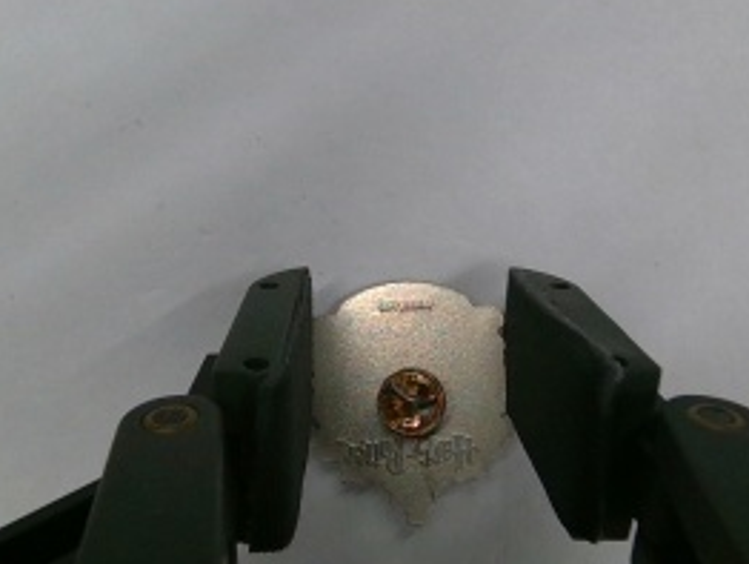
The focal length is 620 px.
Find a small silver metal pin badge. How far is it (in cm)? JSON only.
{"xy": [375, 347], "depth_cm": 9.7}
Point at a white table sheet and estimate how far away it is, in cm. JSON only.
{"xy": [361, 113], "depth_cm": 11.5}
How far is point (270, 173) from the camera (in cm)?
11.4
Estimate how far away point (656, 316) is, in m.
0.114
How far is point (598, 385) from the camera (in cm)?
7.4
